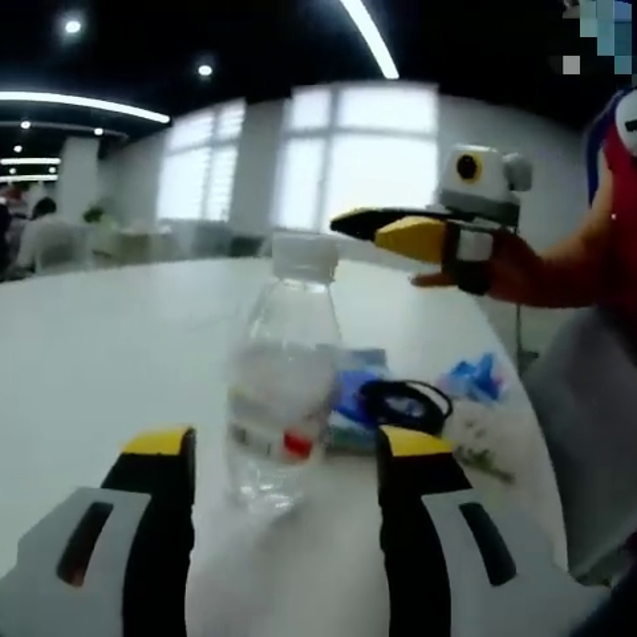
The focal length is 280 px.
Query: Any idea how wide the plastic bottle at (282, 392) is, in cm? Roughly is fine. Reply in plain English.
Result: A gripper closing on the plastic bottle at (282, 392) needs an opening of about 5 cm.
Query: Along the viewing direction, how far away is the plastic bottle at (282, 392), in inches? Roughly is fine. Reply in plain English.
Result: The plastic bottle at (282, 392) sits 5 in from the camera.
